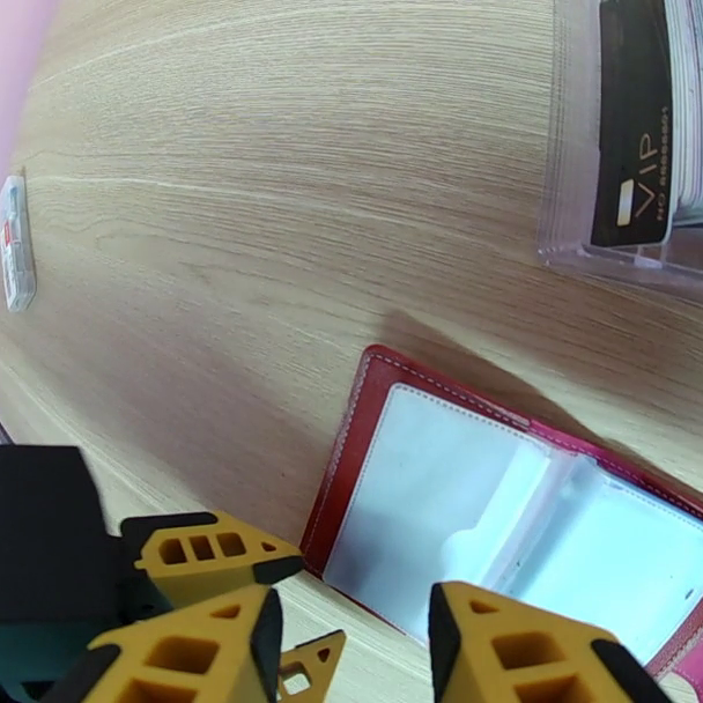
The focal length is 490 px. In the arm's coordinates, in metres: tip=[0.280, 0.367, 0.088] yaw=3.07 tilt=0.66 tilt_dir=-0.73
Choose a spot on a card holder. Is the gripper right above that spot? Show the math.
Card holder: pixel (519, 533)
Spot straight below the gripper: (469, 497)
Error right in the picture ≈ 0.018 m
Error up in the picture ≈ -0.012 m
Picture right, in the arm's axes = (cos(yaw), sin(yaw)) = (cos(3.07), sin(3.07)) = (-0.997, 0.072)
Picture up, in the arm's axes = (-sin(yaw), cos(yaw)) = (-0.072, -0.997)
Move = error right · picture right + error up · picture up = 0.018 · (-0.997, 0.072) + (-0.012) · (-0.072, -0.997) = (-0.017, 0.013) m
Target = tip + move = (0.280, 0.367) + (-0.017, 0.013) = (0.263, 0.380) m
Distance to move = √((-0.017)² + 0.013²) = 0.021 m
Lined up (within 0.02 m)? 0.021 ≥ 0.02, so no
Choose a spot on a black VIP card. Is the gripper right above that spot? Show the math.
Black VIP card: pixel (629, 128)
Spot straight below the gripper: (469, 497)
Error right in the picture ≈ 0.051 m
Error up in the picture ≈ 0.100 m
Picture right, in the arm's axes = (cos(yaw), sin(yaw)) = (cos(3.07), sin(3.07)) = (-0.997, 0.072)
Picture up, in the arm's axes = (-sin(yaw), cos(yaw)) = (-0.072, -0.997)
Move = error right · picture right + error up · picture up = 0.051 · (-0.997, 0.072) + 0.100 · (-0.072, -0.997) = (-0.058, -0.096) m
Target = tip + move = (0.280, 0.367) + (-0.058, -0.096) = (0.222, 0.271) m
Distance to move = √((-0.058)² + (-0.096)²) = 0.112 m
Lined up (within 0.02 m)? 0.112 ≥ 0.02, so no
